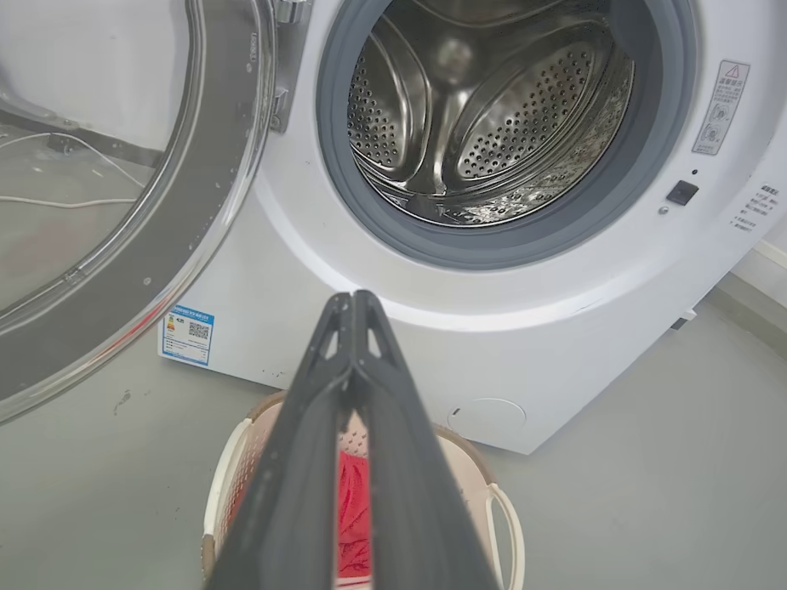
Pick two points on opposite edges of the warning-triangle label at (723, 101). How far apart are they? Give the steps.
True span ≈ 8.1 cm
Edge pixels: (706, 154), (737, 62)
Span in pixels = sqrt((737 - 706)^2 + (154 - 62)^2) = 97 px
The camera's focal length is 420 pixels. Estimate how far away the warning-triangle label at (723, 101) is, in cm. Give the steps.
Depth = focal length * true span / span in pixels = 420 * 8.1 / 97 = 35.1 cm
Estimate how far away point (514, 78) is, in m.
0.703
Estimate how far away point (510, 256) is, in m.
0.477
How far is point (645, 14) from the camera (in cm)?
33.1
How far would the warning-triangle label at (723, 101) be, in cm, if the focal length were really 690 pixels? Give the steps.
Depth = focal length * true span / span in pixels = 690 * 8.1 / 97 = 57.6 cm
